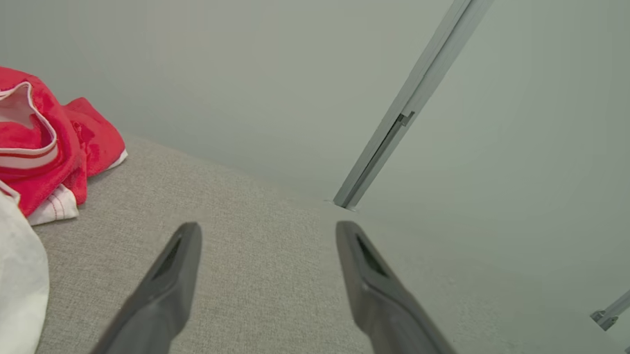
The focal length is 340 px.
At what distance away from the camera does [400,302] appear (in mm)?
75

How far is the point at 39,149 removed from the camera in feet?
0.723

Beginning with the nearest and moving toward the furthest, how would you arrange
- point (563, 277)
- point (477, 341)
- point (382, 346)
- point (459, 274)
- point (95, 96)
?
point (382, 346) < point (477, 341) < point (459, 274) < point (95, 96) < point (563, 277)

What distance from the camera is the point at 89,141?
0.992 ft

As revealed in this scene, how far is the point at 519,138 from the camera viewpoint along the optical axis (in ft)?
2.757

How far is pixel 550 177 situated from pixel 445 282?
2.046ft

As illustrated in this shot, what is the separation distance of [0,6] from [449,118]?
0.916 meters

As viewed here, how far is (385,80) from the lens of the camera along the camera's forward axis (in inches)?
28.91

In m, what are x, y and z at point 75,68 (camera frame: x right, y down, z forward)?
(-0.464, -0.215, 0.619)

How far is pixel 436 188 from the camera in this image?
879mm

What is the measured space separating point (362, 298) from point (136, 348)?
0.168 feet

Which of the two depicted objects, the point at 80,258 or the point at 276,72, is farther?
the point at 276,72

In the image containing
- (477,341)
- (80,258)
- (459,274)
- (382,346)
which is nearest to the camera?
(382,346)

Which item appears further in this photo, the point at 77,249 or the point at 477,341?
the point at 477,341

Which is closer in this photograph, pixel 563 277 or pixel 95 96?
pixel 95 96

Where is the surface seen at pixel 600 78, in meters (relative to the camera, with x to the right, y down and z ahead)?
(0.616, -0.212, 0.795)

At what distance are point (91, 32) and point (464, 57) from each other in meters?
0.732

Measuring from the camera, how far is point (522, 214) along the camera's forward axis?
94.0cm

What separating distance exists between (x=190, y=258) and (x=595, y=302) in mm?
1464

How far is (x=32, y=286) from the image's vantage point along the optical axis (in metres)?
0.166

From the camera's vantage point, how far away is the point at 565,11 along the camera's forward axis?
2.385 feet

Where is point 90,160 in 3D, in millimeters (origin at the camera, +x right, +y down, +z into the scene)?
(-207, -16, 290)

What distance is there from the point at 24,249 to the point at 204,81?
566mm
